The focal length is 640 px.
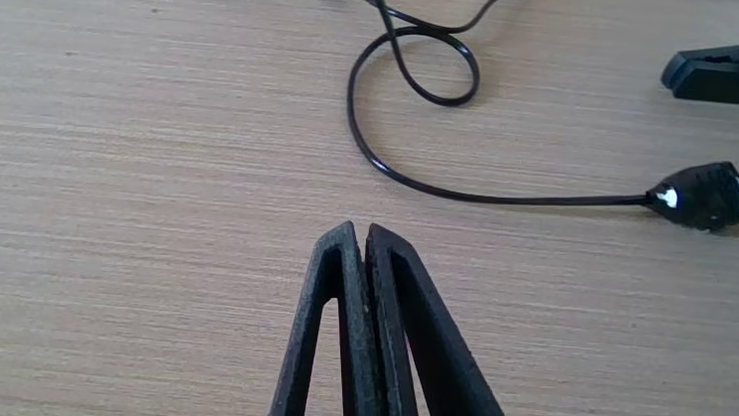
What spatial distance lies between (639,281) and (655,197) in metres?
0.046

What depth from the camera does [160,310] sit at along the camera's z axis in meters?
0.258

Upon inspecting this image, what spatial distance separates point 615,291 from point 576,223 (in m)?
0.039

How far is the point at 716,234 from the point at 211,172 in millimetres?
249

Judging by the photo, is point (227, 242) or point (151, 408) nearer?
point (151, 408)

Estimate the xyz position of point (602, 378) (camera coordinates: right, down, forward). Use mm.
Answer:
(96, 71, 269)

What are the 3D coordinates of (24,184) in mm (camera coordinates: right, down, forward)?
(-163, -12, 291)

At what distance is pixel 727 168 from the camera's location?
1.086ft

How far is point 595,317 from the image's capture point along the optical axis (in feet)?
0.945

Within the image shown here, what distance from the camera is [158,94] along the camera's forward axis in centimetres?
33.9

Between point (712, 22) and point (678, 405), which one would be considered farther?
point (712, 22)

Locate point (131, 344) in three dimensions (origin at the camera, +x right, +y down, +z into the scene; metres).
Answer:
(-0.096, 0.055, 0.247)

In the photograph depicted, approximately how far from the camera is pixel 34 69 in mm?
340

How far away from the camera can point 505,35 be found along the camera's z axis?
408mm

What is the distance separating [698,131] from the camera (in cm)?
37.7

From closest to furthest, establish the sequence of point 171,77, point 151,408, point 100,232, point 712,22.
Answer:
1. point 151,408
2. point 100,232
3. point 171,77
4. point 712,22

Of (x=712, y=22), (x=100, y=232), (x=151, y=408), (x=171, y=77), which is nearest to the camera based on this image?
(x=151, y=408)

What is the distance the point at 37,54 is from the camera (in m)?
0.348

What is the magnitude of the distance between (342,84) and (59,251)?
0.573 feet

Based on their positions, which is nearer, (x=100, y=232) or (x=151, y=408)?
(x=151, y=408)

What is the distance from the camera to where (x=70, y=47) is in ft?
1.165

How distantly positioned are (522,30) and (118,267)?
0.282m

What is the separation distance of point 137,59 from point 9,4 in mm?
94
